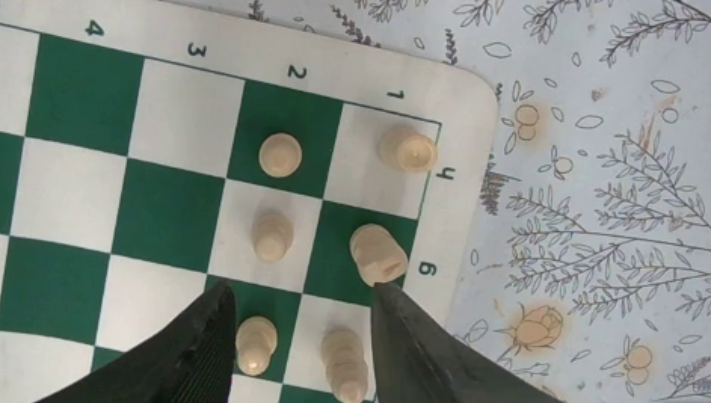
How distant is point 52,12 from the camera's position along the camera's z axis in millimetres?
224

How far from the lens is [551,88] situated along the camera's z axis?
0.823 ft

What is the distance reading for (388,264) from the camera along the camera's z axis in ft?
0.700

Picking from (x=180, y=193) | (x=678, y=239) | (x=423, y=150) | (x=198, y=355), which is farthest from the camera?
(x=678, y=239)

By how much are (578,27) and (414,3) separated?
0.062 m

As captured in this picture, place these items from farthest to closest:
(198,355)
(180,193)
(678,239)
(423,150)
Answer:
(678,239) → (180,193) → (423,150) → (198,355)

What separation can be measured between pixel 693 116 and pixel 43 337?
0.859 ft

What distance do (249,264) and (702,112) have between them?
18.2 centimetres

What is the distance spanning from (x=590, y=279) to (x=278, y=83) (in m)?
0.143

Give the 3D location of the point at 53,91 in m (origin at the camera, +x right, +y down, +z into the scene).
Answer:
(-0.109, -0.040, 0.228)

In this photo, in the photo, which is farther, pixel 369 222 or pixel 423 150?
pixel 369 222

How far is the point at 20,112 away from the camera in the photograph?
22.8cm

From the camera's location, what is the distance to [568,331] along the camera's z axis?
264 mm

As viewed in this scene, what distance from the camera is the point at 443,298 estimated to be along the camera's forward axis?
0.255m

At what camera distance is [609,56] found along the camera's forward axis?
0.252 m

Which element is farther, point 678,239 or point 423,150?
point 678,239

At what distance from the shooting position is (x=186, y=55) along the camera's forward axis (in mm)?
232

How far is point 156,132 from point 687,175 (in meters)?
0.203

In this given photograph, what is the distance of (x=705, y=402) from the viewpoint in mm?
274

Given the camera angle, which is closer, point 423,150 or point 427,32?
point 423,150

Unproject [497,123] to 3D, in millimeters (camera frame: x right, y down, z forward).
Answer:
(52, -29, 250)

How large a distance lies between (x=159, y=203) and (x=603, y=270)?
173 millimetres

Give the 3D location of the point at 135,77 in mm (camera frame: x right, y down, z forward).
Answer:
(-80, -45, 231)
